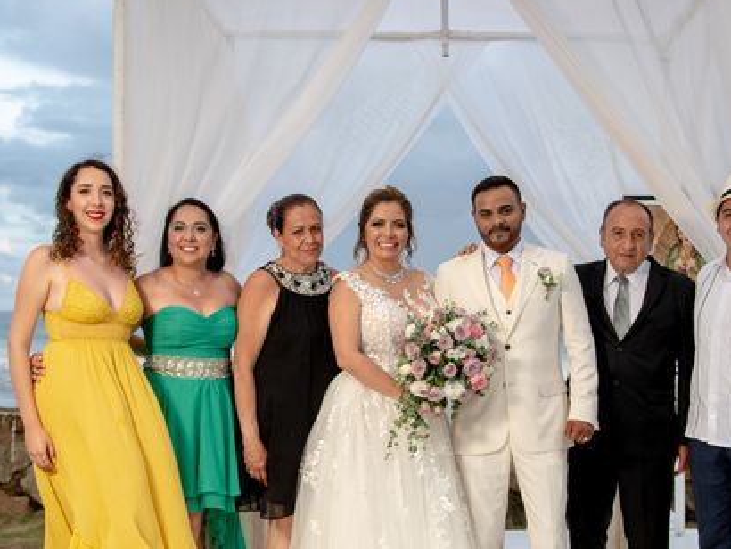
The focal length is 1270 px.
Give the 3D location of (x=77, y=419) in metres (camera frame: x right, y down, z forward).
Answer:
(-0.97, 0.49, 4.33)

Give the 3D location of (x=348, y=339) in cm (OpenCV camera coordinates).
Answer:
(-6, 23, 443)

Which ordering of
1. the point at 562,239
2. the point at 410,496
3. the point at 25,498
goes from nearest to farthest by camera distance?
the point at 410,496
the point at 562,239
the point at 25,498

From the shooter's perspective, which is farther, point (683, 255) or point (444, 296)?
point (683, 255)

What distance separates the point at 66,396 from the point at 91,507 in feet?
1.25

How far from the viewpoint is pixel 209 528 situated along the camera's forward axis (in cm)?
478

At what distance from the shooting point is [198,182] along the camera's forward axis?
16.6ft

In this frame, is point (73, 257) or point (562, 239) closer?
point (73, 257)

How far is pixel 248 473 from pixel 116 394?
0.63 meters

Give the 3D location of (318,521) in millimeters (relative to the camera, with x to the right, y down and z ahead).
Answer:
(-165, 866, 4445)

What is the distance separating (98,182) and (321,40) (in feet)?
3.74

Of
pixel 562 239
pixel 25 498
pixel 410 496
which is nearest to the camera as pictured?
pixel 410 496

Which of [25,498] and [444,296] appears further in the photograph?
[25,498]

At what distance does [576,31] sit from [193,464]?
7.39ft

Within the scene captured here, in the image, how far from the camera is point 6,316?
39.5 meters

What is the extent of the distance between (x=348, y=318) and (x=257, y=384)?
1.49 ft

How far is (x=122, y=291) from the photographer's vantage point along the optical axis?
4486 millimetres

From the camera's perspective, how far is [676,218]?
5.04m

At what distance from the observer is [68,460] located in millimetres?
4333

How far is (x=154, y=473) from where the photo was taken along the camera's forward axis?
14.4 ft

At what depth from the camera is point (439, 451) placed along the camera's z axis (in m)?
4.45

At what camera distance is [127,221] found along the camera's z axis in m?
4.63

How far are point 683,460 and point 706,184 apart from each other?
1165 millimetres
